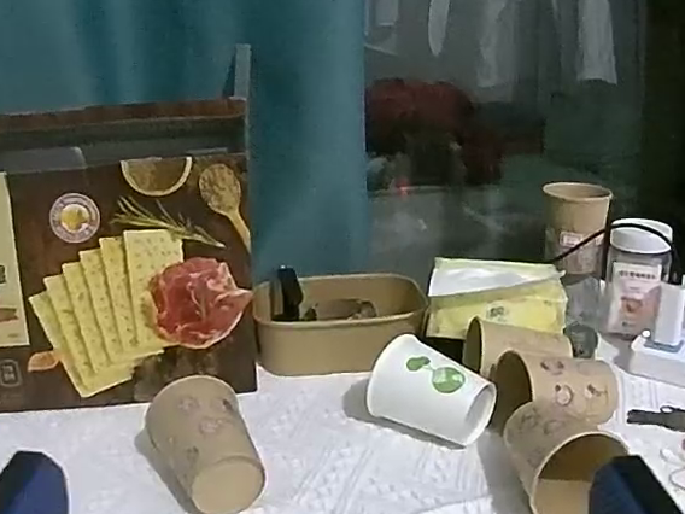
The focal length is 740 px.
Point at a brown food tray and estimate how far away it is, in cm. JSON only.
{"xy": [340, 334], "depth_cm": 69.2}
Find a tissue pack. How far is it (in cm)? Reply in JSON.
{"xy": [493, 293], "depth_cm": 66.5}
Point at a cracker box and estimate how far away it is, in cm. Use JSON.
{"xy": [71, 269], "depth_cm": 60.4}
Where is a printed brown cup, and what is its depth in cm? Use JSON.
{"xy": [204, 444], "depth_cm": 49.0}
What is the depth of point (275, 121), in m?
0.714
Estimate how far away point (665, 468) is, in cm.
52.0
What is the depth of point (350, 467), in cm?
55.6
